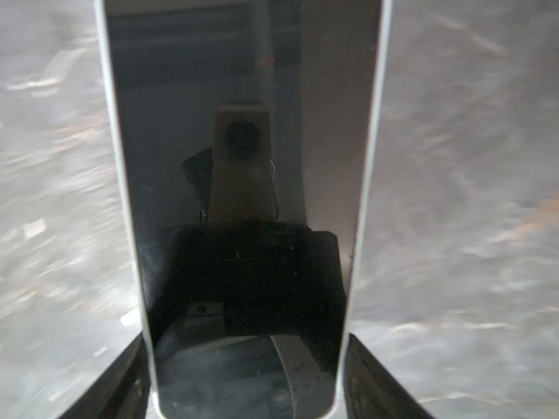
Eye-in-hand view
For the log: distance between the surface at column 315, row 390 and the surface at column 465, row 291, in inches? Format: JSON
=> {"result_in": 2.8}
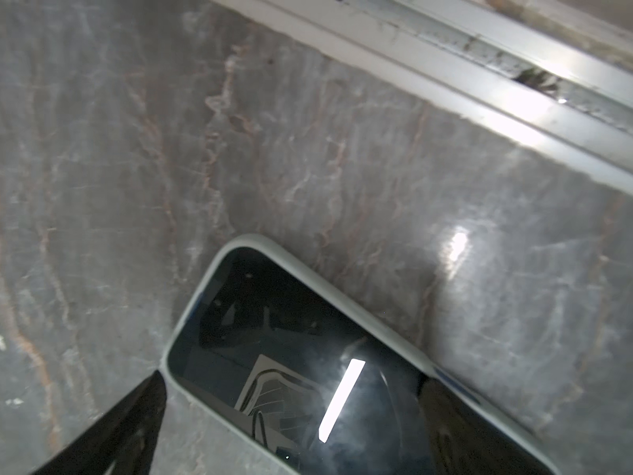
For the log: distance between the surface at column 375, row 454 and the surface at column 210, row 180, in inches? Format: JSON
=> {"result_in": 4.9}
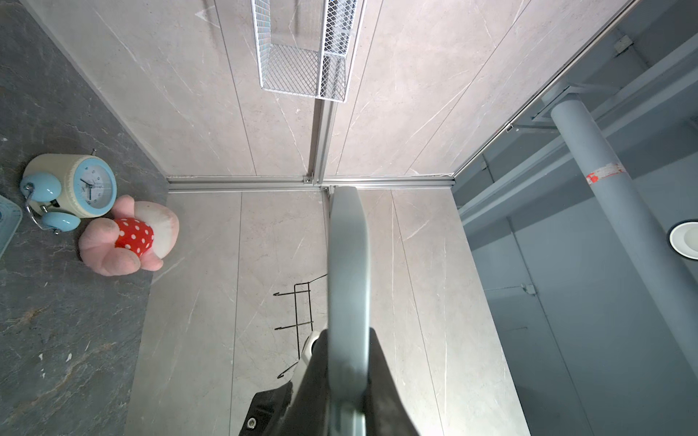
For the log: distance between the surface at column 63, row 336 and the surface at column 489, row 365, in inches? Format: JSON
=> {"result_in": 36.2}
